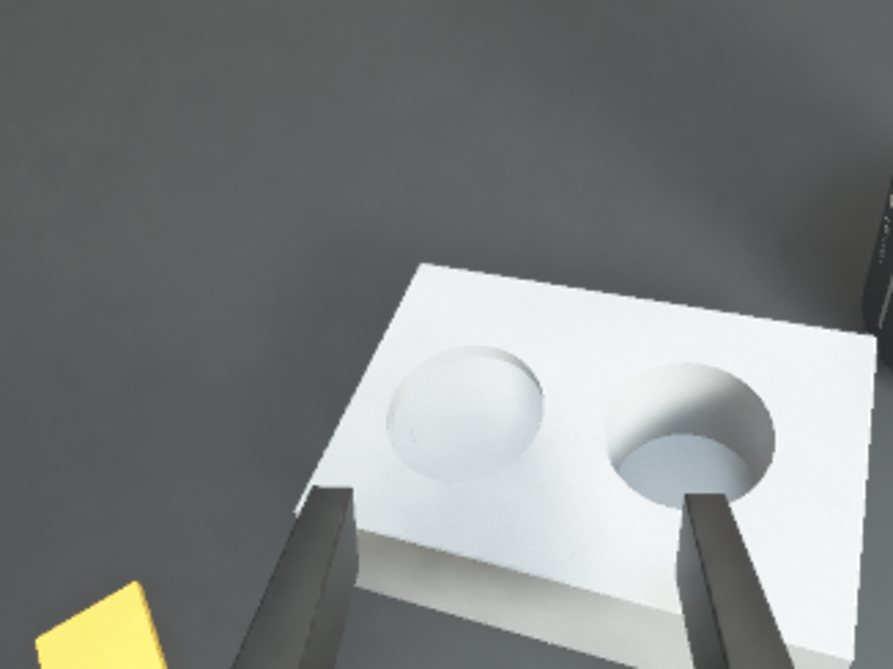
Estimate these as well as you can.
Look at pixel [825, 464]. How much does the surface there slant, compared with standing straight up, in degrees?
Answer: 90
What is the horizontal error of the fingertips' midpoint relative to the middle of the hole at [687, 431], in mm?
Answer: 48
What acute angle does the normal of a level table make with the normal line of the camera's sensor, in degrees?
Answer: 39
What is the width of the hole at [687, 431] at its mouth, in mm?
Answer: 36
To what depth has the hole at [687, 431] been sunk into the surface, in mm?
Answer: 31
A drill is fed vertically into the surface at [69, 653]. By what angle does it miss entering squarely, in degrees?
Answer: 0
